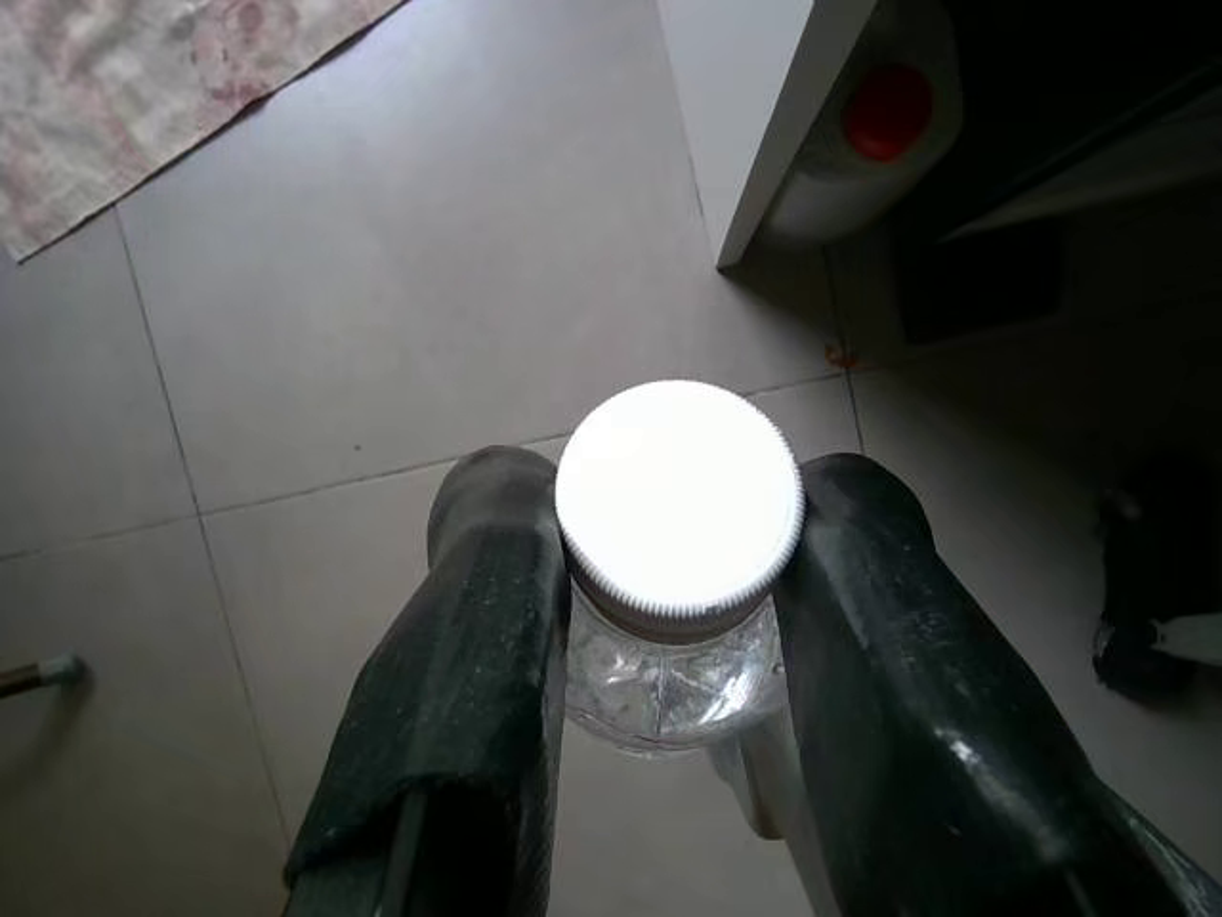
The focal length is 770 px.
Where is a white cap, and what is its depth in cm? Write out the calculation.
Location: (680, 501)
Edge pixels: (566, 541), (798, 477)
Size in the image = √((798 - 566)² + (541 - 477)²) = 241 px
Actual size ≈ 2.6 cm
Depth = focal length × actual size / size in the image = 770 × 2.6 / 241 = 8.3 cm
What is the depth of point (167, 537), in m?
0.72
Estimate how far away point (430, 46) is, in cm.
62.3
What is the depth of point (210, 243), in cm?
66.6
